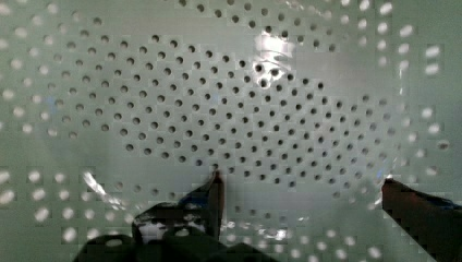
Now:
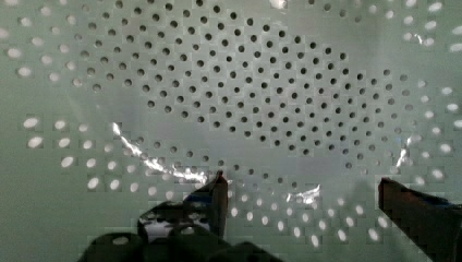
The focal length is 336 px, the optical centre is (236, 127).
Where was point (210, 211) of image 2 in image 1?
on the gripper
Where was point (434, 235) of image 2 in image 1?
on the gripper
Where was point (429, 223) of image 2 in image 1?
on the gripper
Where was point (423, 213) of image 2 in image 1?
on the gripper
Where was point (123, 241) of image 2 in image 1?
on the gripper
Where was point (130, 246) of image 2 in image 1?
on the gripper
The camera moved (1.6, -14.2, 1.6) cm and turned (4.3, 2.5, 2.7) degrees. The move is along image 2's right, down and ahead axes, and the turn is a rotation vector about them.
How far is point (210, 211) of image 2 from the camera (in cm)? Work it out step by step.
Same point in image 1: it moves with the camera, so can't triangulate
Estimated depth ≈ 12.0 cm
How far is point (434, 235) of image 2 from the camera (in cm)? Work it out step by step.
Same point in image 1: it moves with the camera, so can't triangulate
Estimated depth ≈ 12.7 cm
